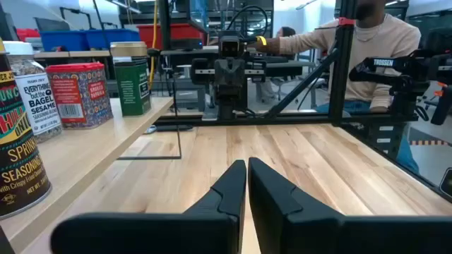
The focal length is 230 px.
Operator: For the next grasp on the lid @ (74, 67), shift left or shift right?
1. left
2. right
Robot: 1
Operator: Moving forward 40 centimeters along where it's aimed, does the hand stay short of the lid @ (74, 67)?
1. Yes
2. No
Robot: 2
